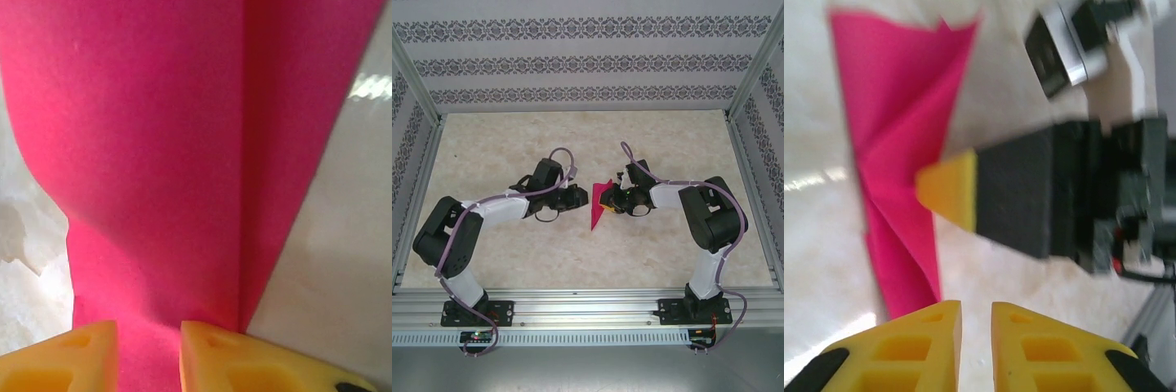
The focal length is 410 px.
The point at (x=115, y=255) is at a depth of 9.9 centimeters.
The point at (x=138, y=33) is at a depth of 7.5 centimeters.
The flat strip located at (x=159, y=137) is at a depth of 7.9 centimeters.
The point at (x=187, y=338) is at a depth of 8.3 centimeters.
